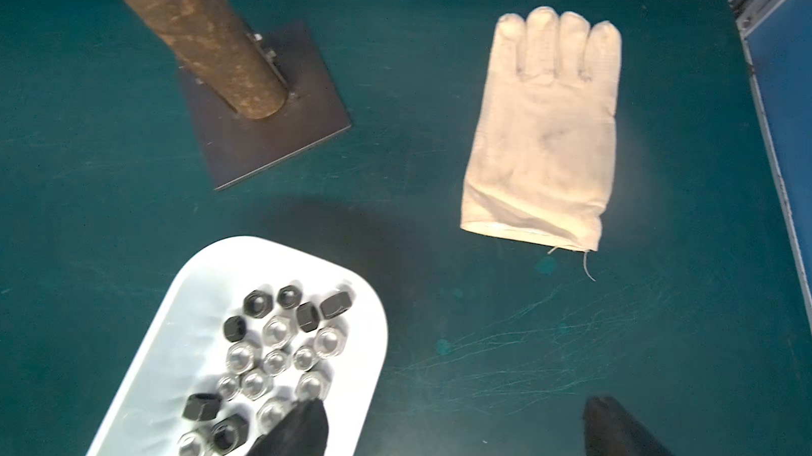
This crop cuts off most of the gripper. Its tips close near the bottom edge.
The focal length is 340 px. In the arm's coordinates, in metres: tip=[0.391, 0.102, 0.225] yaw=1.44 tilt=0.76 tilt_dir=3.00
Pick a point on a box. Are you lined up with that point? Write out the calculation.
Box: at (137, 441)
Going straight down, the gripper lands at: (449, 378)
Gap right in the picture: about -0.232 m
Gap up in the picture: about -0.041 m
Picture right, in the arm's axes = (cos(yaw), sin(yaw)) = (cos(1.44), sin(1.44)) = (0.130, 0.991)
Picture up, in the arm's axes = (-sin(yaw), cos(yaw)) = (-0.991, 0.130)
Move = gap right * picture right + gap up * picture up = -0.232 * (0.130, 0.991) + (-0.041) * (-0.991, 0.130) = (0.010, -0.235) m
Goal = tip + move = (0.391, 0.102) + (0.010, -0.235) = (0.401, -0.133) m
Length of the move = sqrt(0.010^2 + (-0.235)^2) = 0.235 m
Lined up (within 0.02 m)? 0.235 >= 0.02, so no
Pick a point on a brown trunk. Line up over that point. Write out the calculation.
Brown trunk: at (210, 33)
Going straight down, the gripper lands at: (449, 378)
Gap right in the picture: about -0.178 m
Gap up in the picture: about 0.226 m
Picture right, in the arm's axes = (cos(yaw), sin(yaw)) = (cos(1.44), sin(1.44)) = (0.130, 0.991)
Picture up, in the arm's axes = (-sin(yaw), cos(yaw)) = (-0.991, 0.130)
Move = gap right * picture right + gap up * picture up = -0.178 * (0.130, 0.991) + 0.226 * (-0.991, 0.130) = (-0.247, -0.147) m
Goal = tip + move = (0.391, 0.102) + (-0.247, -0.147) = (0.144, -0.045) m
Length of the move = sqrt((-0.247)^2 + (-0.147)^2) = 0.287 m
Lined up before moving (within 0.02 m)? 0.287 >= 0.02, so no
